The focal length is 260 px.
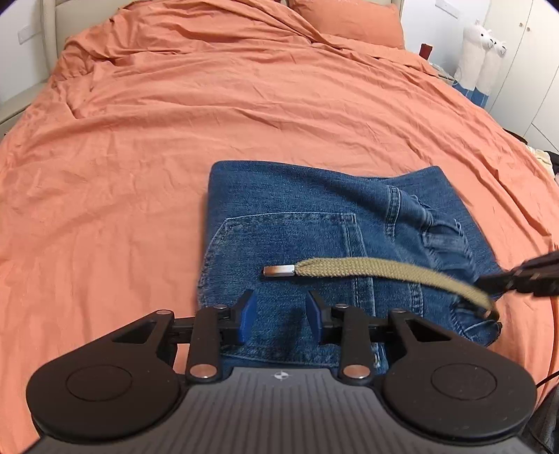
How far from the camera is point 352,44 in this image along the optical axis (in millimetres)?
844

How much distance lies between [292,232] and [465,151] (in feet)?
1.752

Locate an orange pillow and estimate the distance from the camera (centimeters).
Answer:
[345,17], 86.8 centimeters

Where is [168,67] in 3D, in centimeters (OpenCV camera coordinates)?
(-28.9, -43.2, 53.5)

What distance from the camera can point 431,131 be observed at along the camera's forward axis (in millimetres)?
488

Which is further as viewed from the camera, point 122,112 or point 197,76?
point 197,76

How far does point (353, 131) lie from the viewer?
1.413ft

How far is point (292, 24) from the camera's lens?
0.755 m

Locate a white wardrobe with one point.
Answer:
(524, 70)

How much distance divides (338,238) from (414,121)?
19.14 inches

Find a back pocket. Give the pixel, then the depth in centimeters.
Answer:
[289,243], 18.9 centimeters

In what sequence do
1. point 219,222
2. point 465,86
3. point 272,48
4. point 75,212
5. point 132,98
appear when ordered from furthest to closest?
point 465,86
point 272,48
point 132,98
point 75,212
point 219,222

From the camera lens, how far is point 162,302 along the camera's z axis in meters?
0.216

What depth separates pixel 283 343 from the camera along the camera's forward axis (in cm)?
15.2

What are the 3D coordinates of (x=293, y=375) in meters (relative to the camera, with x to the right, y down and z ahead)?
(0.004, 0.037, 0.061)

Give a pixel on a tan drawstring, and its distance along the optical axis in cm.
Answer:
(367, 271), 18.5 cm

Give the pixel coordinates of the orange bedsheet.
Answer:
(174, 121)

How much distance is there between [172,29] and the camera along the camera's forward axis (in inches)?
24.61

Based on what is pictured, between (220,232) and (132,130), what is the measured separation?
0.302m

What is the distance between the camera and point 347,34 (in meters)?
0.903

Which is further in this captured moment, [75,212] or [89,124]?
[89,124]

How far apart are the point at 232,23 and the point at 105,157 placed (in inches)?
29.04
